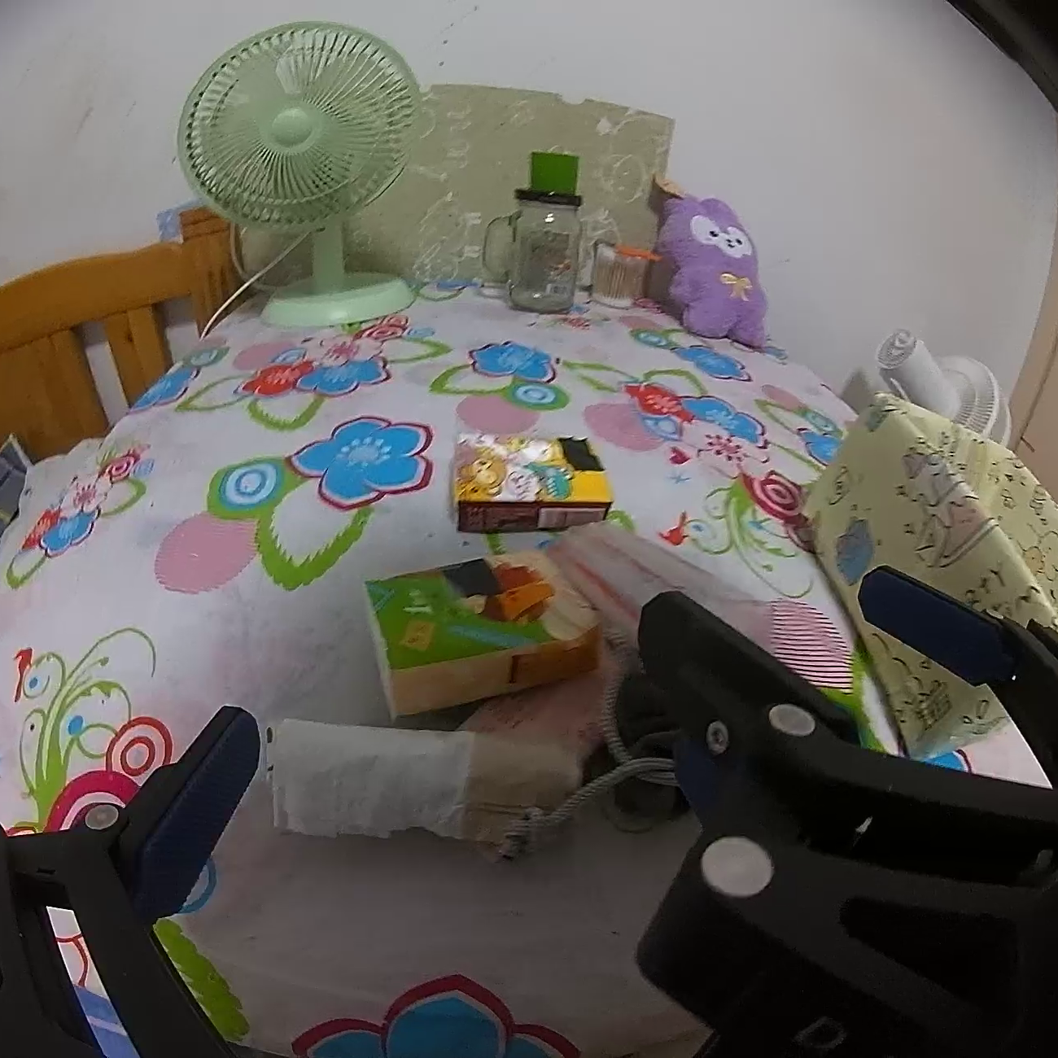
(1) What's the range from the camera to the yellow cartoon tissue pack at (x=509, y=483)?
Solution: 22.8 cm
